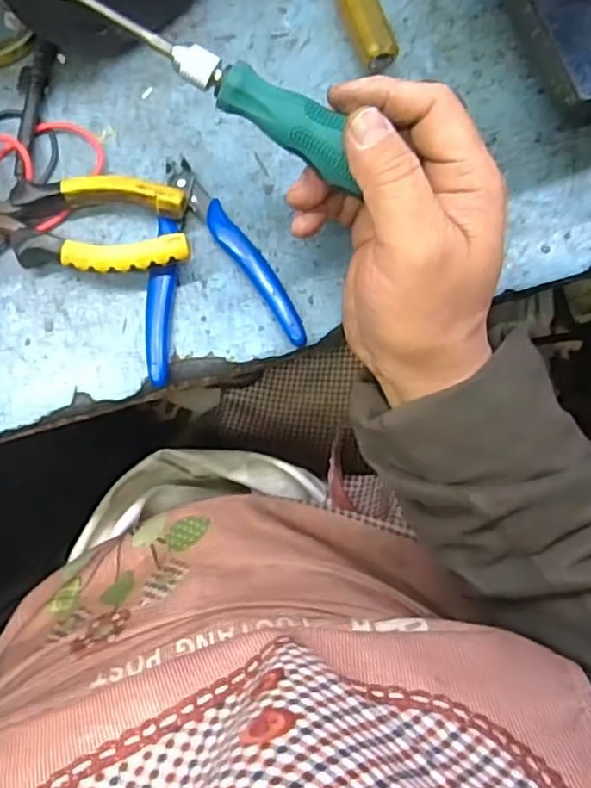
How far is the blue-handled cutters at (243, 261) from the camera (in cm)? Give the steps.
Edge pixels: (168, 164), (168, 383)
Physical span: about 11.4 cm
Span in the image = 383 - 164 = 219 px
Focal length: about 680 px
Distance = focal length * physical span / span in the image = 680 * 11.4 / 219 = 35.4 cm
